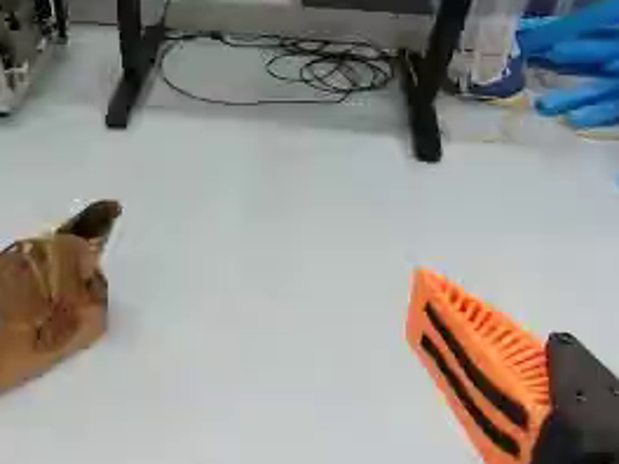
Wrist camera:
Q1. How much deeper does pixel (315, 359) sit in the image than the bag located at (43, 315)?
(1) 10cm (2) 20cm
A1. (2)

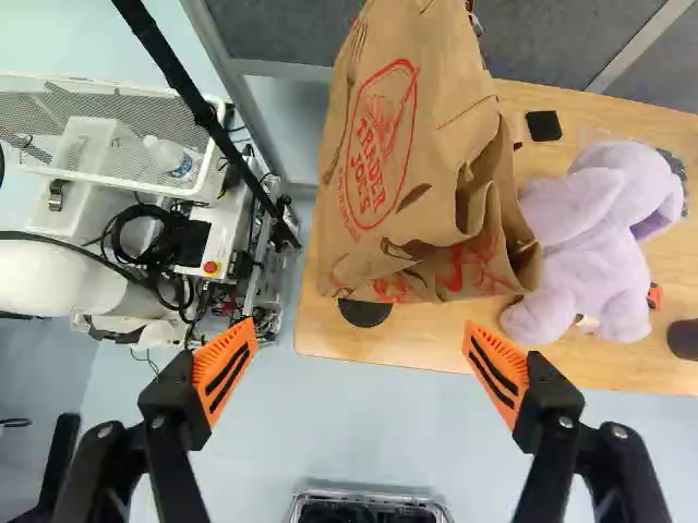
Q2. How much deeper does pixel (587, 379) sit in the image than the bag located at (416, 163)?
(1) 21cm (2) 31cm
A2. (1)

